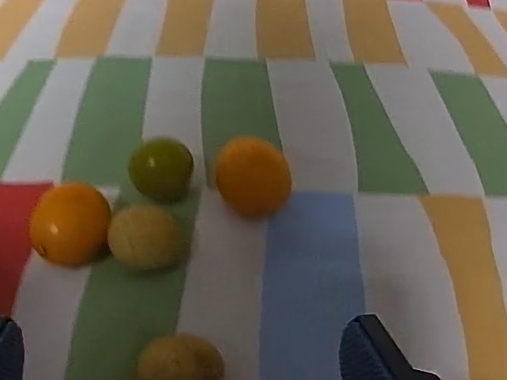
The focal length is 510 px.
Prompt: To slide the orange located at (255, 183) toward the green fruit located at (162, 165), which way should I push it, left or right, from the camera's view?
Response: left

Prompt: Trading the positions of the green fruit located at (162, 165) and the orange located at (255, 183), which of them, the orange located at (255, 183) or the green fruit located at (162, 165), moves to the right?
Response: the green fruit

